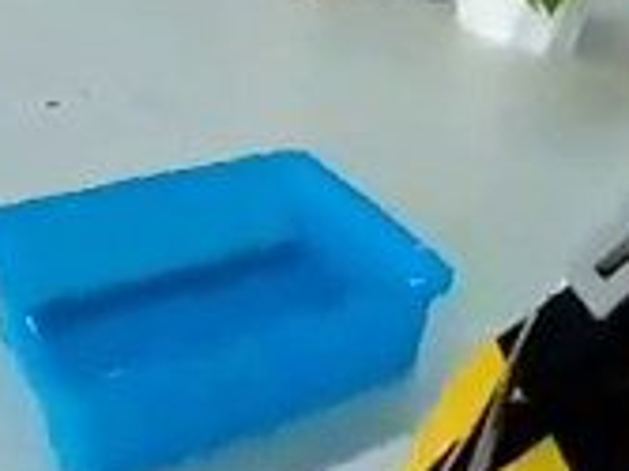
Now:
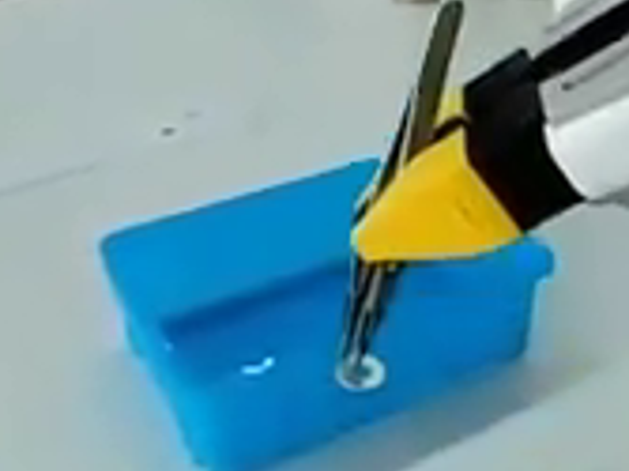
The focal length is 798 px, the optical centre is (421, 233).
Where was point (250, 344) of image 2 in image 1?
[122, 342]
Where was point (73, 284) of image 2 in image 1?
out of view
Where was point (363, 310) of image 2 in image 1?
moved
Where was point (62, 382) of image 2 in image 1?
out of view
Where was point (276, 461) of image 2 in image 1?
out of view
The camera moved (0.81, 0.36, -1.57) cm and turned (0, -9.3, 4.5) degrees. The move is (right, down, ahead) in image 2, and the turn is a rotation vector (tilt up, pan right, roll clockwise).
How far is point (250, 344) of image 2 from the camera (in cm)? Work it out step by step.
In image 1: (122, 342)
Lens distortion: too large to triangulate
Estimated depth: about 36.0 cm
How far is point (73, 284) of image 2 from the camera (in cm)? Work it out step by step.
In image 1: out of view, so can't triangulate
Estimated depth: about 40.0 cm
